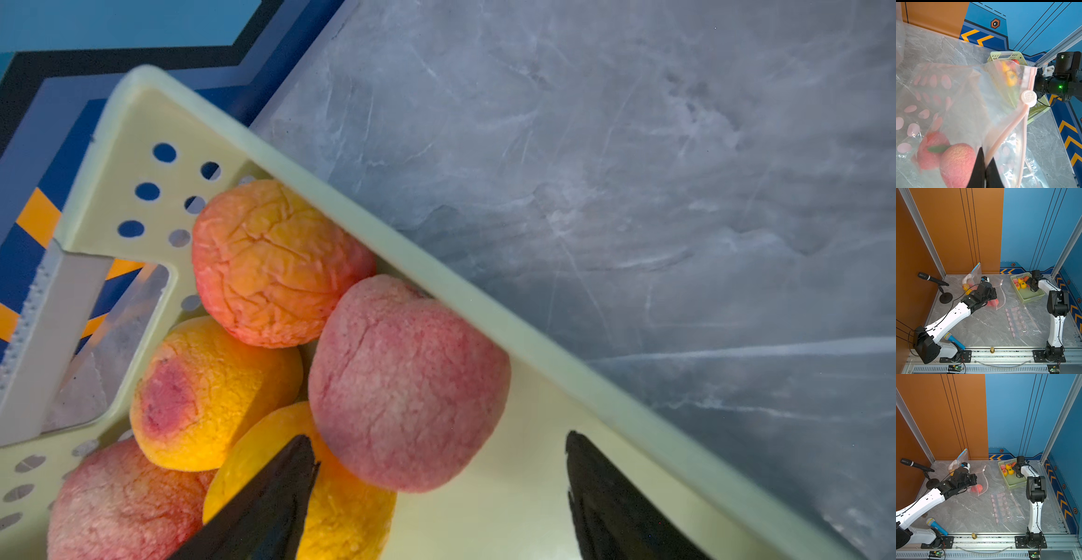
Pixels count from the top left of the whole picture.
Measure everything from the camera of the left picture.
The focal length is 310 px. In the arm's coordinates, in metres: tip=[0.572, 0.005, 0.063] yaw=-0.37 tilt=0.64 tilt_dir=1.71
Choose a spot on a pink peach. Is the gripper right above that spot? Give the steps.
Pink peach: at (408, 384)
Where the gripper would land: (440, 453)
Error right in the picture: about -0.004 m
Error up in the picture: about 0.021 m
Picture right, in the arm's axes = (cos(yaw), sin(yaw)) = (cos(-0.37), sin(-0.37)) = (0.932, -0.362)
Picture up, in the arm's axes = (-sin(yaw), cos(yaw)) = (0.362, 0.932)
Move = error right * picture right + error up * picture up = -0.004 * (0.932, -0.362) + 0.021 * (0.362, 0.932) = (0.004, 0.021) m
Target = tip + move = (0.572, 0.005) + (0.004, 0.021) = (0.576, 0.026) m
Length of the move = sqrt(0.004^2 + 0.021^2) = 0.021 m
Lined up (within 0.02 m)? 0.021 >= 0.02, so no
